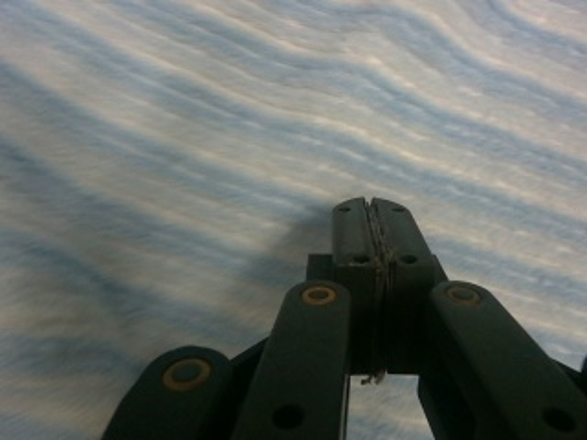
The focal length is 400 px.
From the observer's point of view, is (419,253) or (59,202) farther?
(59,202)

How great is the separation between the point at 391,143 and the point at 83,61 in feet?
0.338

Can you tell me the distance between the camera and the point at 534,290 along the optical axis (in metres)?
0.139

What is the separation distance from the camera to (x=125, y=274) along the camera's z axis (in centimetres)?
13.2

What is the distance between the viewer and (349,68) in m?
0.136

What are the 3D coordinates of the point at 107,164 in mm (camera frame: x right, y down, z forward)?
(-58, -18, 132)

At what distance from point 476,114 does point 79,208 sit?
0.137 m

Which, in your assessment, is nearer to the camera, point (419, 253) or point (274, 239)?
point (419, 253)

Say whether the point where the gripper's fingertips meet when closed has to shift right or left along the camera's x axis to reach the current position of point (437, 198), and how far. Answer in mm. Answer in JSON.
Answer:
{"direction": "right", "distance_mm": 31}

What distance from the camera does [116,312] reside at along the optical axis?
0.433 ft

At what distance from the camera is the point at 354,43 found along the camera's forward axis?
0.445 feet

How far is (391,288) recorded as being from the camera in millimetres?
81

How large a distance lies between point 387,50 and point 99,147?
0.330 feet

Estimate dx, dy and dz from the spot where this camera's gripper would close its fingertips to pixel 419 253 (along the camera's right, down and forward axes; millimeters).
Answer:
(7, 0, -29)

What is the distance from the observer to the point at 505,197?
0.138m

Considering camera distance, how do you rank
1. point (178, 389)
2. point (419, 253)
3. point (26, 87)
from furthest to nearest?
point (26, 87)
point (419, 253)
point (178, 389)

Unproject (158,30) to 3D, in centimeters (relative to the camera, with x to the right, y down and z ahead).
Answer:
(-4.3, -6.1, 13.3)

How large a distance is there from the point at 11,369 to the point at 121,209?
0.191 ft

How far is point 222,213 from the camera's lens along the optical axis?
0.439 ft

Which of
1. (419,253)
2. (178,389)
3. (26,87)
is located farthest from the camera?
(26,87)

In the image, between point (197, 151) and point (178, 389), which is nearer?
point (178, 389)

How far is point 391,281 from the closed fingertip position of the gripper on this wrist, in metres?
0.032

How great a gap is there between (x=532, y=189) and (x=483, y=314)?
0.094 m

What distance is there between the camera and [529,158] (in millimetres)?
139

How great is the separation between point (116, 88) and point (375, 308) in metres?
0.107

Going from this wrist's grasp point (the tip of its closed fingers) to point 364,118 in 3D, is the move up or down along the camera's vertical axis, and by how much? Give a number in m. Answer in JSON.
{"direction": "up", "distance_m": 0.043}

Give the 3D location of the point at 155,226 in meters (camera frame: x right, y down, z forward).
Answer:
(-0.044, 0.002, 0.133)
